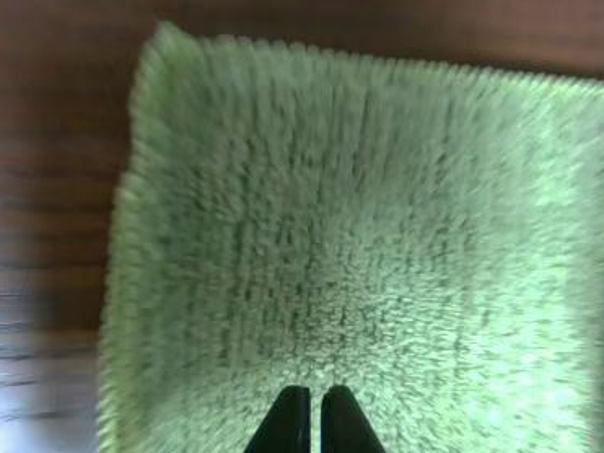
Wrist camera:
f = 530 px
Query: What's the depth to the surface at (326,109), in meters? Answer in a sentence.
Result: From the viewpoint of this photo, the surface at (326,109) is 0.104 meters away.
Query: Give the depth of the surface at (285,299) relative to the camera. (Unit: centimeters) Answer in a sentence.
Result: From where the picture was taken, the surface at (285,299) is about 10.8 centimeters away.
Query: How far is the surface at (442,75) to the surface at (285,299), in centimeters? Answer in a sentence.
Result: The real-world distance between the surface at (442,75) and the surface at (285,299) is approximately 5.7 centimeters.
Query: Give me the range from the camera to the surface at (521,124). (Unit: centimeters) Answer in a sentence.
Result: From the viewpoint of this photo, the surface at (521,124) is 11.7 centimeters away.
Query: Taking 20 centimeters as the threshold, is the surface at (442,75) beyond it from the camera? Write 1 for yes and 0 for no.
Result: 0
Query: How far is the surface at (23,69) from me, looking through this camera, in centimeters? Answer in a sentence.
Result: The surface at (23,69) sits 9.2 centimeters from the camera.
